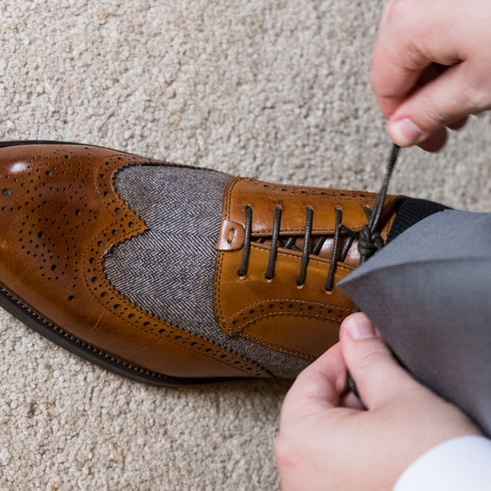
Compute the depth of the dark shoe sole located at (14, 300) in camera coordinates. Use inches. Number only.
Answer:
14.8
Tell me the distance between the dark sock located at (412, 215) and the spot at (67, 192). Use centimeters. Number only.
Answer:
16.1
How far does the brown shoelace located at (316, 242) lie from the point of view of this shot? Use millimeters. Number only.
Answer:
387
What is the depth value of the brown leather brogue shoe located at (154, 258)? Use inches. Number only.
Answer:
14.8
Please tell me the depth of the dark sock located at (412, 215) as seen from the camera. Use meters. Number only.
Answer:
0.371
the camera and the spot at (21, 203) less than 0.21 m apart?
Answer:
no
